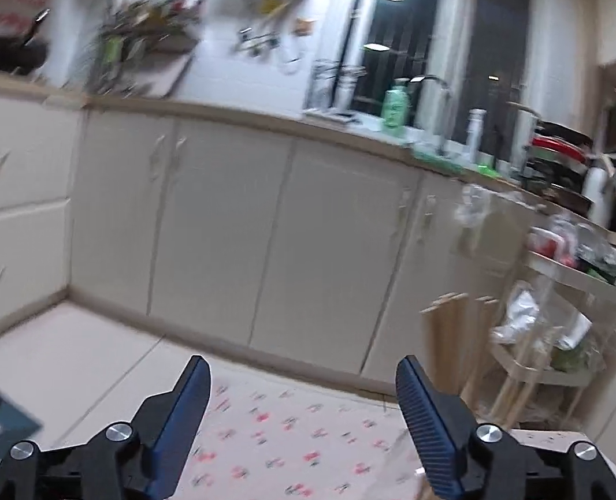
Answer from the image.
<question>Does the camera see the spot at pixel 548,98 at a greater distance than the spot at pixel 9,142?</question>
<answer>Yes.</answer>
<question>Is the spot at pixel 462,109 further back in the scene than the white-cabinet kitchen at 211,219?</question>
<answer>Yes.</answer>
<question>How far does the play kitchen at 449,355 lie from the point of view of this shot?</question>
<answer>No play kitchen visible.</answer>
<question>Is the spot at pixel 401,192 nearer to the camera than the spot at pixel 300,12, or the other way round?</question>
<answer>The spot at pixel 401,192.</answer>
